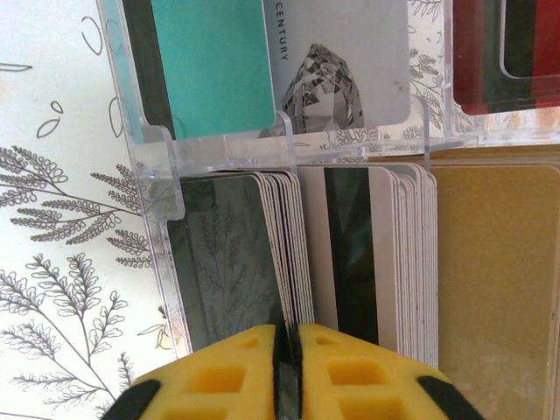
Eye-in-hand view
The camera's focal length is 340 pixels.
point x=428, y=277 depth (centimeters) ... 8
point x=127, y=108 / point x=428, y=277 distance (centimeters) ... 10
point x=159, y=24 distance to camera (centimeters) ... 9
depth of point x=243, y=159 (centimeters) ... 10
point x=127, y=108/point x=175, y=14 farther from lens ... point x=127, y=108
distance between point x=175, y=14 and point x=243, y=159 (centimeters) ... 4
